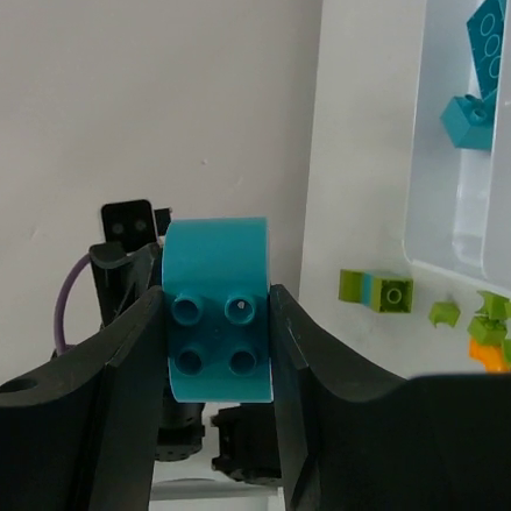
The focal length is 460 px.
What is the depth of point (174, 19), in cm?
73.2
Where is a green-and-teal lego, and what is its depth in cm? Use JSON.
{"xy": [377, 290], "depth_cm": 41.4}
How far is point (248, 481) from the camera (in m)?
0.495
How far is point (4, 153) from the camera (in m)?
0.730
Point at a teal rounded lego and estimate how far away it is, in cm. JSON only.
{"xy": [215, 307], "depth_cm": 13.7}
